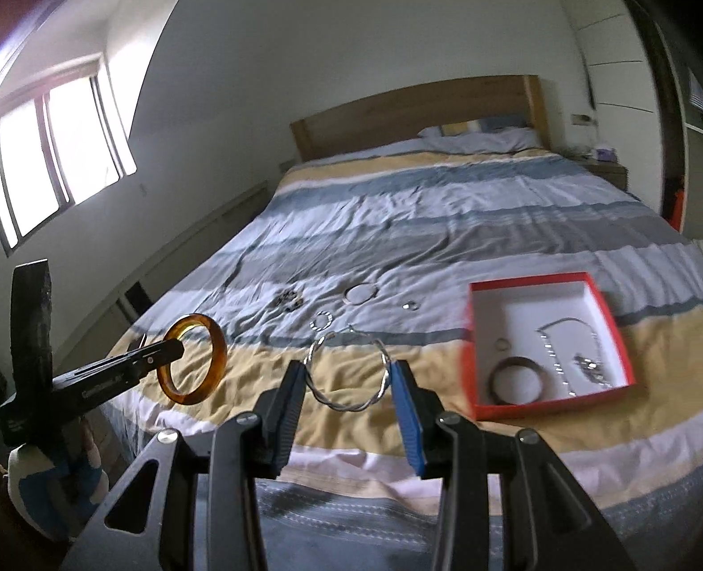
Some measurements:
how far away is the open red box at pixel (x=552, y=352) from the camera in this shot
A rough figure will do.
28 centimeters
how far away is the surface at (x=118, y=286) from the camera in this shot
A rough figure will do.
108 centimeters
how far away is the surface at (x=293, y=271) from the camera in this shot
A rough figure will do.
68 centimeters
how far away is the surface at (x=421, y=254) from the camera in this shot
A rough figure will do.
57 centimeters
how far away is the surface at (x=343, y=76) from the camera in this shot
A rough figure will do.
155 centimeters
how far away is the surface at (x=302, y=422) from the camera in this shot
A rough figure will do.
30 centimeters
